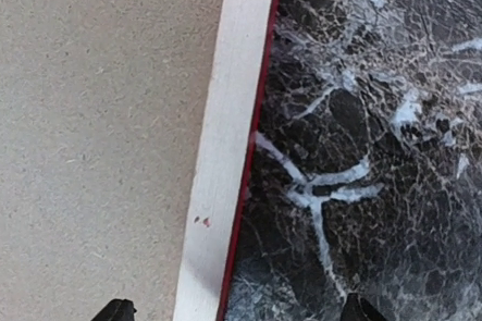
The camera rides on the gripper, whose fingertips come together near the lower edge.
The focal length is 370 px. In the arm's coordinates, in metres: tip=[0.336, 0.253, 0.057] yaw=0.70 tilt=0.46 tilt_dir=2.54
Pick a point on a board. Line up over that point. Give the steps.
Board: pixel (51, 86)
Where the gripper would land: (253, 265)
Offset right in the image ≈ -0.080 m
Offset up in the image ≈ 0.070 m
Image right, in the arm's axes = (cos(yaw), sin(yaw)) = (cos(0.70), sin(0.70)) = (0.765, 0.644)
Image up, in the arm's axes = (-sin(yaw), cos(yaw)) = (-0.644, 0.765)
Move = offset right × image right + offset up × image up = -0.080 × (0.765, 0.644) + 0.070 × (-0.644, 0.765) = (-0.106, 0.002) m
Target = tip + move = (0.336, 0.253) + (-0.106, 0.002) = (0.230, 0.255) m
Length of the move = √((-0.106)² + 0.002²) = 0.106 m
Lined up to begin with (within 0.02 m)? 0.106 ≥ 0.02, so no
